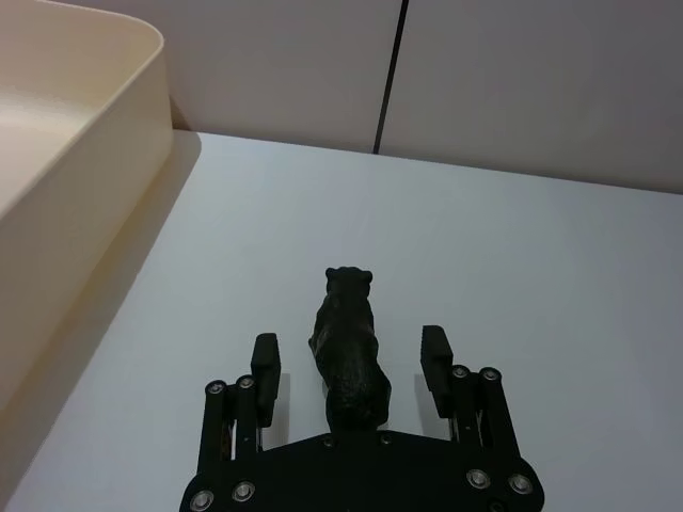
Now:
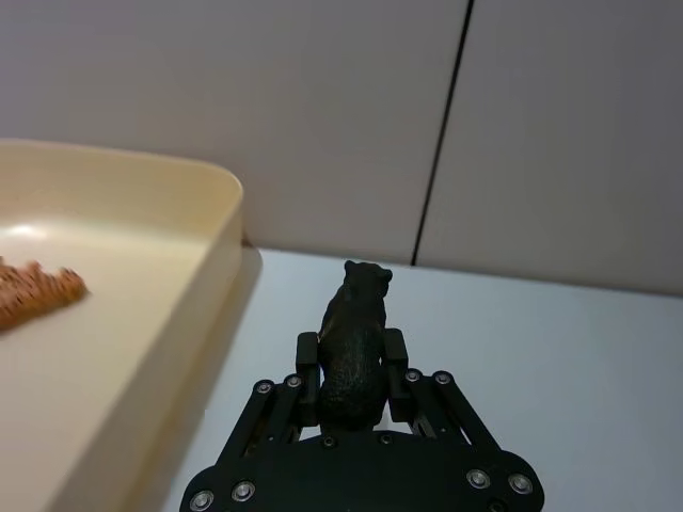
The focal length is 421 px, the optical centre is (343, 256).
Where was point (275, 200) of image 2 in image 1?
[211, 69]
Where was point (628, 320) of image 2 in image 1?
[602, 213]
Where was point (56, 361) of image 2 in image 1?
out of view
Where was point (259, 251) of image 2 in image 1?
[199, 135]
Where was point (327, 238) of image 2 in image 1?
[275, 120]
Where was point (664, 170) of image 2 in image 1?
[663, 33]
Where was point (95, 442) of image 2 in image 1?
out of view
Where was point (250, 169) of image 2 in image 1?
[176, 26]
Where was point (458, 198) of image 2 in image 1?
[425, 70]
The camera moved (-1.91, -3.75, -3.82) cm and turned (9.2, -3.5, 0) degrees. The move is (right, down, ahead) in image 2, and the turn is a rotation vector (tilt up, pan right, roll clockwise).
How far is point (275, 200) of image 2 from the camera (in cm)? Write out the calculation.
Match in image 1: (211, 69)
Lens distortion: small
Without the rotation = (211, 69) rotated by (-9.2, 3.5, 0) degrees = (245, 147)
Parallax in y = 147 − 200 = -53 px
Pixels from centre = 147 − 256 = -109 px
Depth = (focal length × move down − pixels from centre × move ahead) ÷ parallax = (421 × (-3.75) − (-109) × (-3.82)) ÷ (-53) = (-1578.75 − 416.38) ÷ (-53) = -1995.13 ÷ (-53) = 37.6 cm
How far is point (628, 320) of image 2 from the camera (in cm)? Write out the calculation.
Match in image 1: (602, 213)
Lens distortion: small
Without the rotation = (602, 213) rotated by (-9.2, 3.5, 0) degrees = (638, 280)
Parallax in y = 280 − 320 = -40 px
Pixels from centre = 280 − 256 = 24 px
Depth = (focal length × move down − pixels from centre × move ahead) ÷ parallax = (421 × (-3.75) − 24 × (-3.82)) ÷ (-40) = (-1578.75 − (-91.68)) ÷ (-40) = -1487.07 ÷ (-40) = 37.2 cm
